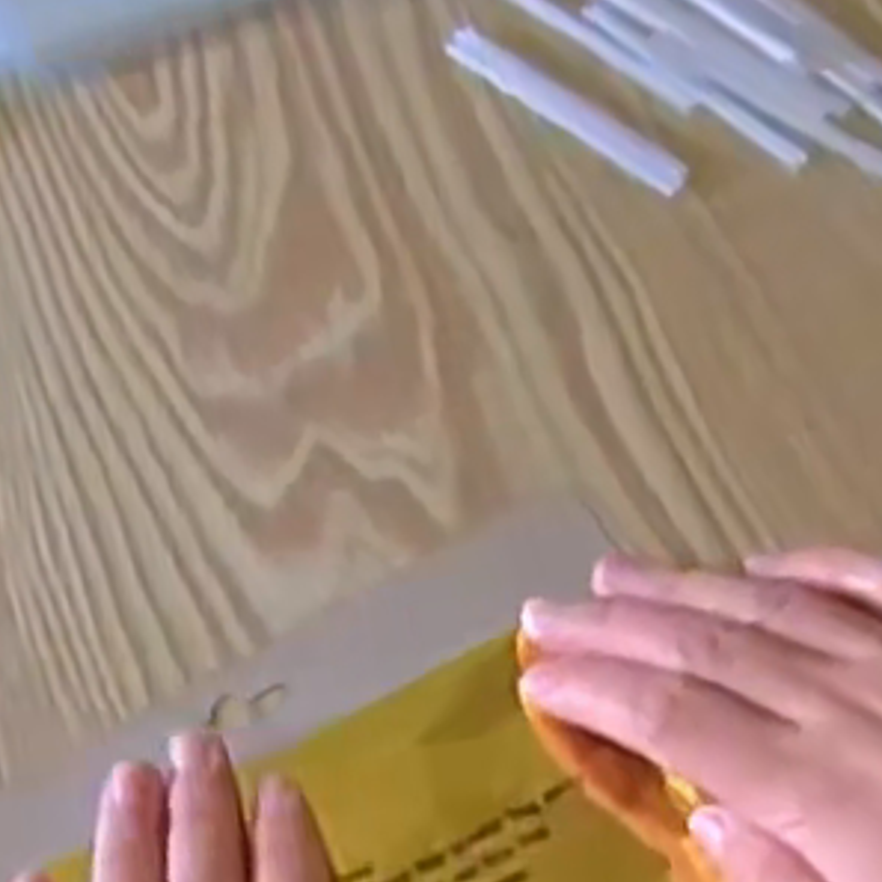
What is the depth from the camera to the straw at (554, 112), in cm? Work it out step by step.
Edge pixels: (450, 35), (685, 188)
Physical size parallel to the image plane ≈ 7.5 cm
Size in the image = √((685 − 450)² + (188 − 35)²) = 280 px
Focal length ≈ 1790 px
Depth = focal length × physical size ÷ size in the image = 1790 × 7.5 ÷ 280 = 47.9 cm
